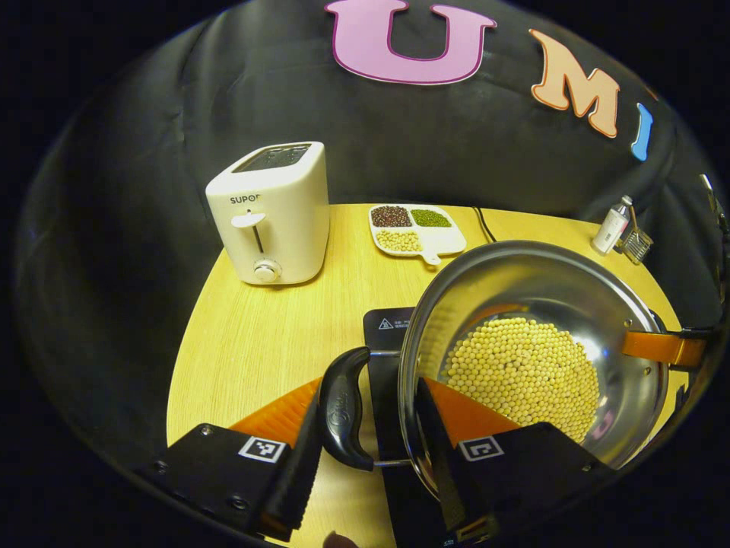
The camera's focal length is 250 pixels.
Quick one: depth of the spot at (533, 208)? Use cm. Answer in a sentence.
The spot at (533, 208) has a depth from the camera of 49.9 centimetres.
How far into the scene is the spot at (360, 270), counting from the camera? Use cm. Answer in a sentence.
The spot at (360, 270) has a depth from the camera of 33.0 centimetres.
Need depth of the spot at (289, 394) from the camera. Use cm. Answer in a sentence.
From the lens, the spot at (289, 394) is about 11.0 centimetres away.
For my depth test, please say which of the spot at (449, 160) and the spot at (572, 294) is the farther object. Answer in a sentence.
When the spot at (449, 160) and the spot at (572, 294) are compared by camera distance, the farther is the spot at (449, 160).
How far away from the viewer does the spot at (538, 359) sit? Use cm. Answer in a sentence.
The estimated depth of the spot at (538, 359) from the camera is 16.5 centimetres.
